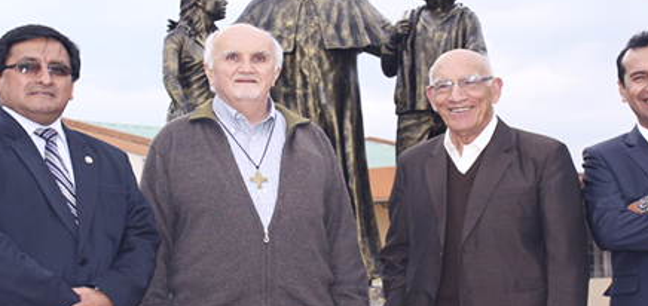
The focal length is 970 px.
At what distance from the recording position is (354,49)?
600cm

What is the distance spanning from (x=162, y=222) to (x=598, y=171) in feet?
5.44

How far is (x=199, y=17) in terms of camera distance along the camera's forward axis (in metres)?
6.72

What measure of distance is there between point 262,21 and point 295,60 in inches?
12.2

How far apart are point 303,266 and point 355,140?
269cm

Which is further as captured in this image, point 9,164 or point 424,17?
point 424,17

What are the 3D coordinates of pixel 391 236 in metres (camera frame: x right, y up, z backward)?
(0.26, -0.32, -3.68)

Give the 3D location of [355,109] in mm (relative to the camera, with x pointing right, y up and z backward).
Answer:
(200, 274, -6074)

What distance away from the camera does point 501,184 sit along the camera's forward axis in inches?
133

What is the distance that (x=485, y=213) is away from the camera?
132 inches

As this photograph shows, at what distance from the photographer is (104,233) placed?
3.20m

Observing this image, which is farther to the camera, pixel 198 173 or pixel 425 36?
pixel 425 36

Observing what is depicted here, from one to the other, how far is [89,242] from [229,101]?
2.45 ft

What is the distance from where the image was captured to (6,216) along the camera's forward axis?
305 cm

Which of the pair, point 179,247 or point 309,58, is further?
point 309,58

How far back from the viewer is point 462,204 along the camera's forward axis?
3430 mm

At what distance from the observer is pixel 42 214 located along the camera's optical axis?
10.2ft

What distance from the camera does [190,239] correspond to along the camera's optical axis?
339 centimetres

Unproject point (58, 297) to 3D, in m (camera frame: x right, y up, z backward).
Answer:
(-0.80, -0.44, -2.95)

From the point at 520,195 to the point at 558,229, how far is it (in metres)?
0.17

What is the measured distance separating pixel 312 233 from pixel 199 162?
473 millimetres
